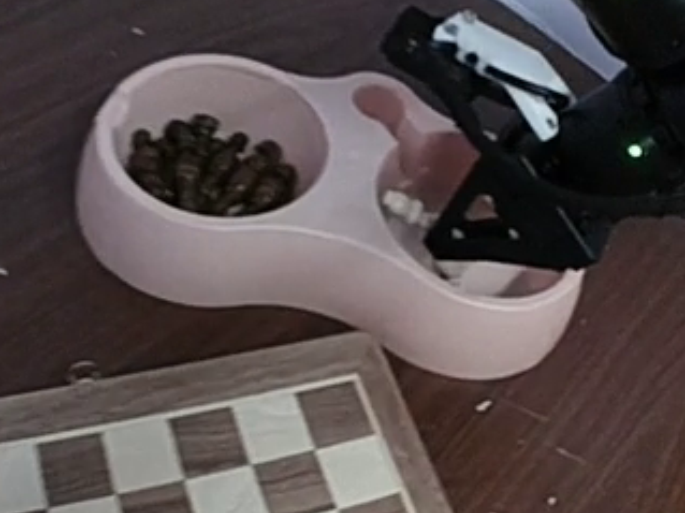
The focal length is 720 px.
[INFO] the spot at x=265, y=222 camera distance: 36 cm
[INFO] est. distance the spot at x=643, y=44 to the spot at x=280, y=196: 23 cm
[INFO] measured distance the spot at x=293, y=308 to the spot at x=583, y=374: 18 cm
